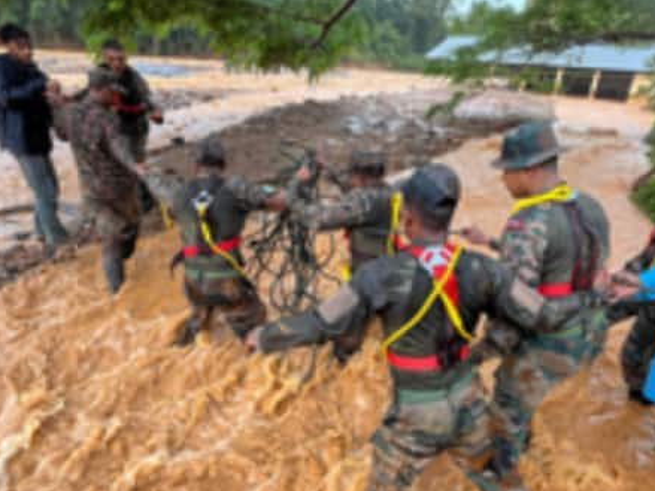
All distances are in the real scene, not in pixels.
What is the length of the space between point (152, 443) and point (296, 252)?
5.35ft

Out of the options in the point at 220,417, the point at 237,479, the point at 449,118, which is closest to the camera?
the point at 237,479

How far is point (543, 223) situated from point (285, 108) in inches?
515

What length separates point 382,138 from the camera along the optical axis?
40.8 ft

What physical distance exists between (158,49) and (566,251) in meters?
39.1

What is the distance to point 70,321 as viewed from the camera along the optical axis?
15.0ft

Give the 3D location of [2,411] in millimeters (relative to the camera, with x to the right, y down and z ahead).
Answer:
(-2260, 1165, 3564)

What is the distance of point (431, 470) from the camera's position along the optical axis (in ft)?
9.53

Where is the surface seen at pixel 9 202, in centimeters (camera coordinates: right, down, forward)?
(-463, -64, 747)

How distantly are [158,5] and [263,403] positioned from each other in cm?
422

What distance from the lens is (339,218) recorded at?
2956 millimetres

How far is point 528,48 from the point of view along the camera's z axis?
5262 millimetres

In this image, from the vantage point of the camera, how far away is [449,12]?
5.34 metres

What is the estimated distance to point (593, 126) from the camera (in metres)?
15.8

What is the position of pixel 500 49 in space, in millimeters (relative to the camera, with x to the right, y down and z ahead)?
(1964, -2203, 5166)

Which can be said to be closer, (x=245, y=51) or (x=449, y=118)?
(x=245, y=51)

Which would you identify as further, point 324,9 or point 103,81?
point 324,9

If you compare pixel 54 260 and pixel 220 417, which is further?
pixel 54 260

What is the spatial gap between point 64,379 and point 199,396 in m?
1.12

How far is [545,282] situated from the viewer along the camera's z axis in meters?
2.24

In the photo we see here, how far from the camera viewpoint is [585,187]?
8686mm

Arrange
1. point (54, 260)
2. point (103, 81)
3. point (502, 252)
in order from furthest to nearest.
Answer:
1. point (54, 260)
2. point (103, 81)
3. point (502, 252)

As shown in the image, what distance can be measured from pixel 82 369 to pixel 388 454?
114 inches
